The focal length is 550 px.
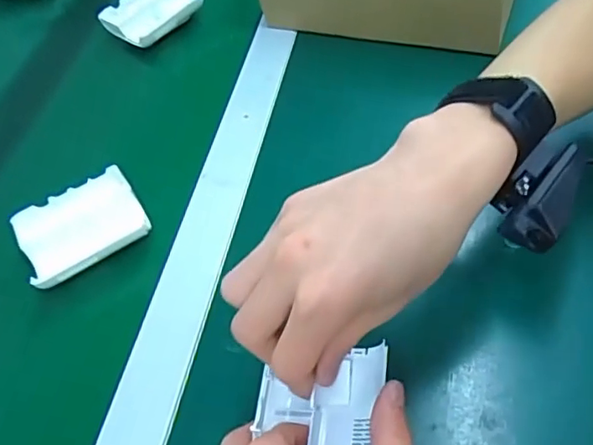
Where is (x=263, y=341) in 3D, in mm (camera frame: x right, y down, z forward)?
(-13, 57, 279)

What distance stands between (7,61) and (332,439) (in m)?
0.582

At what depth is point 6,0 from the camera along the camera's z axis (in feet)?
2.142

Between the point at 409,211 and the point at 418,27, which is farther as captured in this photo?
the point at 418,27

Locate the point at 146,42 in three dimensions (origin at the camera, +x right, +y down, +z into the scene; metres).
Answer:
(-0.133, -0.169, 0.545)

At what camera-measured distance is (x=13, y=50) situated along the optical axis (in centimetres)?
67.4

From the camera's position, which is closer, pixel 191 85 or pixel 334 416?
pixel 334 416

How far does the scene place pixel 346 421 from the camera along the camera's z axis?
11.96 inches

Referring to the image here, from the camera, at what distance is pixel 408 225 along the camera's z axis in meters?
0.246

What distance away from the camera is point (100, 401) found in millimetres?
429

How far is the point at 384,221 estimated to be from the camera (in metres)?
0.246

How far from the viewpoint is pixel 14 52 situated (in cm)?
67.6

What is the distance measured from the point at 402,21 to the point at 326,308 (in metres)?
0.317

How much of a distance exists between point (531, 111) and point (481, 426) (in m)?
0.175

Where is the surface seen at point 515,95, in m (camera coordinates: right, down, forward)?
(0.113, -0.065, 0.266)

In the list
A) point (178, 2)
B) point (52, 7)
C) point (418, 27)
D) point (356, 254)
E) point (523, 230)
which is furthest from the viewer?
point (52, 7)

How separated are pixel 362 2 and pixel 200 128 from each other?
0.771ft

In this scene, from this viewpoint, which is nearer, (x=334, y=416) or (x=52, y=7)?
(x=334, y=416)

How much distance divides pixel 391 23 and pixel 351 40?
0.049 metres

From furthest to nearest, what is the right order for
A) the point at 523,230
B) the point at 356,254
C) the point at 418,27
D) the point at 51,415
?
the point at 418,27 > the point at 51,415 > the point at 523,230 > the point at 356,254

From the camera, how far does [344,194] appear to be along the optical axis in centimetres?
26.3

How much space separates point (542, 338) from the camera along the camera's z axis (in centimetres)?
32.6

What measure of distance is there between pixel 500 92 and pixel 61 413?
1.181 feet
